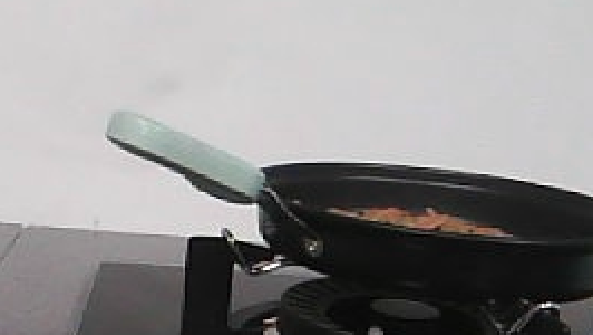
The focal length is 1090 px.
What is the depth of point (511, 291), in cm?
39.7
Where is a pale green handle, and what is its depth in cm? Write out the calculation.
Pixel: (186, 157)
Opposite edges: (109, 119), (259, 193)
Size in pixels = √((259 − 109)² + (193 − 119)²) = 167 px
Actual size ≈ 6.1 cm
Distance = focal length × actual size / size in pixels = 1090 × 6.1 / 167 = 39.8 cm
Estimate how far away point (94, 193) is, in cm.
74.9
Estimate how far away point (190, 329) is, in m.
0.463
